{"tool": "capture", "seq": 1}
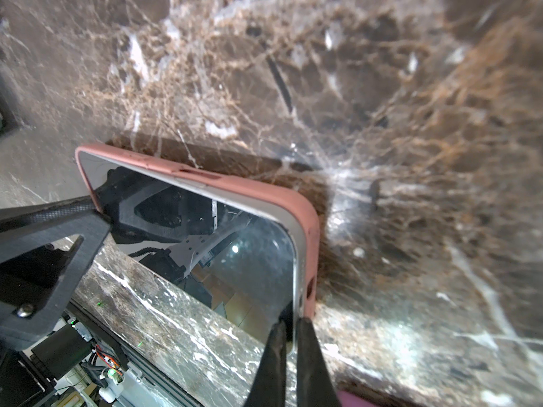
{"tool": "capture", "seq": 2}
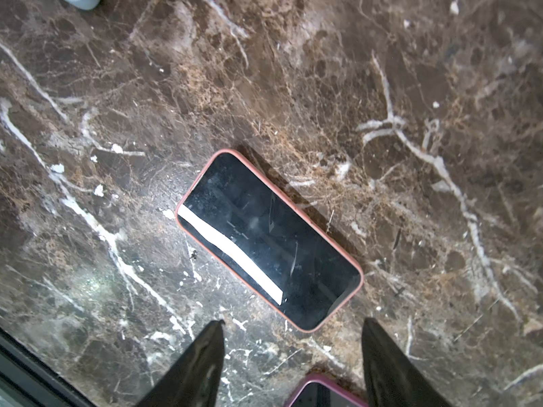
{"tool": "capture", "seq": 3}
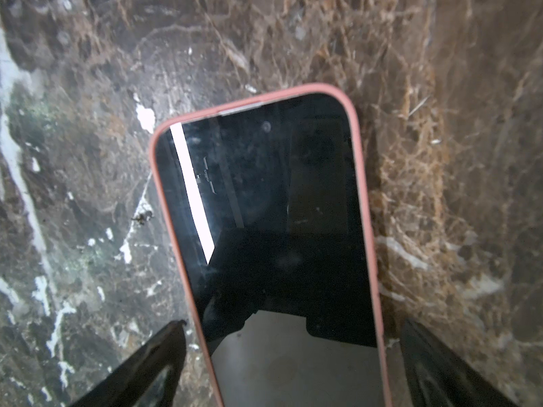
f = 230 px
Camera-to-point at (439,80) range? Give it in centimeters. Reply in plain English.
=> I'd estimate 7.3 centimetres.
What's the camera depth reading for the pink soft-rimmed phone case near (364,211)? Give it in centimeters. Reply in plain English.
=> 7.6 centimetres.
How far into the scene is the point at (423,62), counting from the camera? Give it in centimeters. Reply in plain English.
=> Maybe 7.3 centimetres.
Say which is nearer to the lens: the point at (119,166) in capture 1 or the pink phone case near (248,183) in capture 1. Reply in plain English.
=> The pink phone case near (248,183) in capture 1, it seems.
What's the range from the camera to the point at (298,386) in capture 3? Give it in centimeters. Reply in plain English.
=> That's 10.1 centimetres.
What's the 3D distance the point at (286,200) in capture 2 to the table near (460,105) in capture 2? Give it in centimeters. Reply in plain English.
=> approx 13.8 centimetres
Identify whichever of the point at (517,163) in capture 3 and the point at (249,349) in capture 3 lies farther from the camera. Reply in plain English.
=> The point at (249,349) in capture 3 is deeper.
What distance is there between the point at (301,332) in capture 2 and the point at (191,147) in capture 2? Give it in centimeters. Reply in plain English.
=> That's roughly 17.7 centimetres.
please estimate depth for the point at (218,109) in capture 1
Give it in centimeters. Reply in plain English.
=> That's 8.7 centimetres.
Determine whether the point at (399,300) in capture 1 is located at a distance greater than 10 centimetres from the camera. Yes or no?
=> No.
